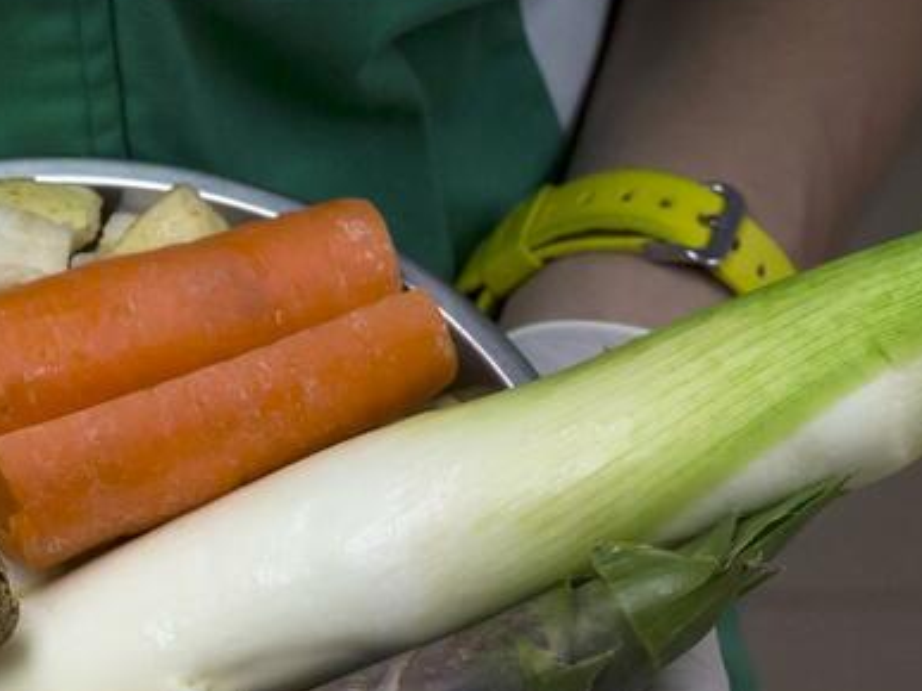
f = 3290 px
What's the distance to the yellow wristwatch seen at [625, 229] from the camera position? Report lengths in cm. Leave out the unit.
83.6
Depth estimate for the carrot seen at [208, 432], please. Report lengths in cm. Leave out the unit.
76.2
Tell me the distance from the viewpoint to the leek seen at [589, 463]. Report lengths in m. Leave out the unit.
0.731
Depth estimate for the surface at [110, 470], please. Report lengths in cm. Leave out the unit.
75.2
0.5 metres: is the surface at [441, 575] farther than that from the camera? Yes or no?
yes
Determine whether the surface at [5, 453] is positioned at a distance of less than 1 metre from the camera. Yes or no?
yes
